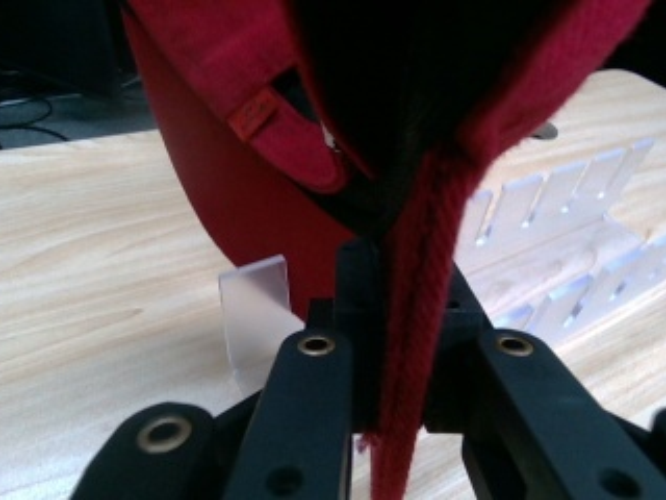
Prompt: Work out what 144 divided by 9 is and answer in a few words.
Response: It is 16

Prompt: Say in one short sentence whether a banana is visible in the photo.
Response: No, there is no banana in view.

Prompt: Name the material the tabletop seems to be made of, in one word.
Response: Wood

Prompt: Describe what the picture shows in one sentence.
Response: A dark gripper holds a red fabric item, apparently a cap, above a light wood-grain table with a clear slotted rack on it.

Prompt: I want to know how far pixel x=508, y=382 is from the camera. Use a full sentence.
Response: Measured from the camera, pixel x=508, y=382 is 6.3 cm away.

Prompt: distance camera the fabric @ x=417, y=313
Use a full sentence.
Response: Looking through the camera, the fabric @ x=417, y=313 is about 7.0 cm away.

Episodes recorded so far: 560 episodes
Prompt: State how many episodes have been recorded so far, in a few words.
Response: 560 episodes

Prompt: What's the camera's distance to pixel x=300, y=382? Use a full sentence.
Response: The range from the camera to pixel x=300, y=382 is 6.3 cm.

